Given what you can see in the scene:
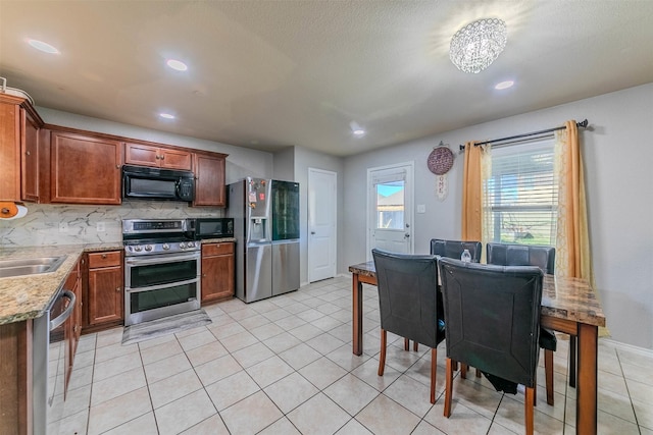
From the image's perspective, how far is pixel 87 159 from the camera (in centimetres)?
293

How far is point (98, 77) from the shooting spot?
2.21 m

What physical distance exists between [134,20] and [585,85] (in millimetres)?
3602

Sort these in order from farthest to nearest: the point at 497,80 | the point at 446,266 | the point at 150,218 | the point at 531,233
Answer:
the point at 150,218 → the point at 531,233 → the point at 497,80 → the point at 446,266

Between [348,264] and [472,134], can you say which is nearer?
[472,134]

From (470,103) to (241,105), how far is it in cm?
244

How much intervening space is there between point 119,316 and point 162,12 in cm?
299

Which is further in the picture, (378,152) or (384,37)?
(378,152)

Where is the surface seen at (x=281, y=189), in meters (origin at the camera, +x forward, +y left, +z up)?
(4.07, 0.71, 0.43)

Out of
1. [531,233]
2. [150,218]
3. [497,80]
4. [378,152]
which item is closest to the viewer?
[497,80]

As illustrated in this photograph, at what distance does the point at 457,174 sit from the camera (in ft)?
11.7

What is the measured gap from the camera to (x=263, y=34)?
1.71m

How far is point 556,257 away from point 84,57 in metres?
4.59

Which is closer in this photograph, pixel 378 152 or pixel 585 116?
pixel 585 116

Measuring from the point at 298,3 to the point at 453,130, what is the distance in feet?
9.40

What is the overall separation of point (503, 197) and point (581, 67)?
56.6 inches

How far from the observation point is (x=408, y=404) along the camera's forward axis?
1742mm

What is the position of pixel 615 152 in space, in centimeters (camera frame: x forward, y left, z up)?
(248, -277, 63)

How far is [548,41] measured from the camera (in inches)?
69.1

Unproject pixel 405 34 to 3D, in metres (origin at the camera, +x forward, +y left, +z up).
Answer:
(1.70, -0.52, 1.20)

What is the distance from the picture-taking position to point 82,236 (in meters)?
3.11

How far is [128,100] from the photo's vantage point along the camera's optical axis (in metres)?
2.65

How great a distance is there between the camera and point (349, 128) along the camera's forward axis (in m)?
3.51
